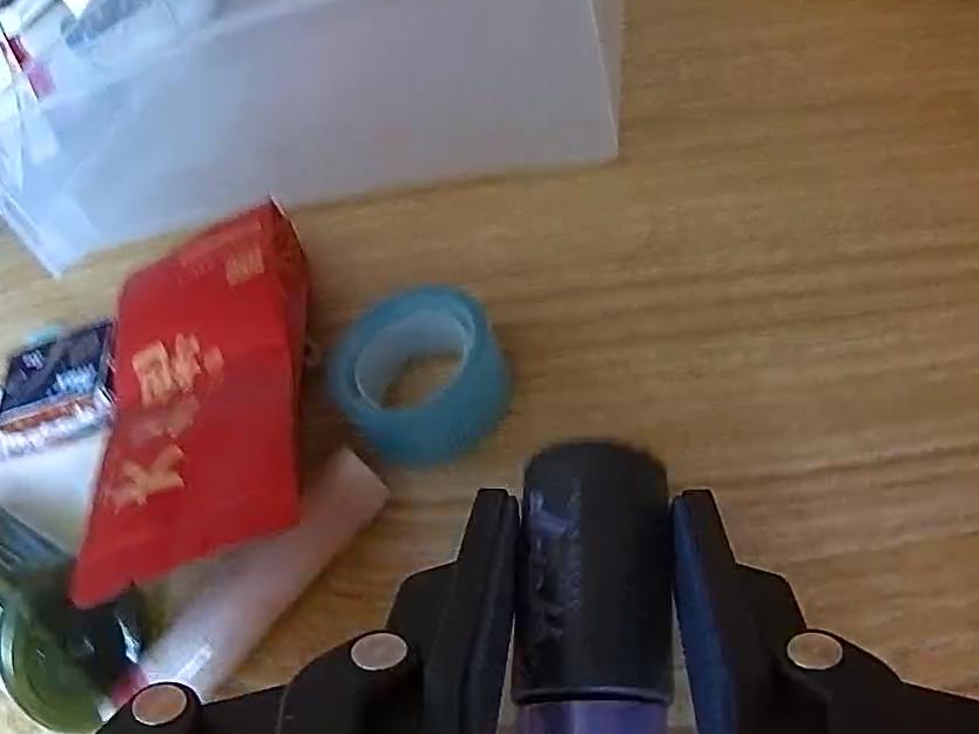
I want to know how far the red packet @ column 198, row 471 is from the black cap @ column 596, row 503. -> Roughly 8.0 cm.
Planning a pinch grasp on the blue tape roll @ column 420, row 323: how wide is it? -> Roughly 3.6 cm.
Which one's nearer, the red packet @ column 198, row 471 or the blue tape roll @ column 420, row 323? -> The red packet.
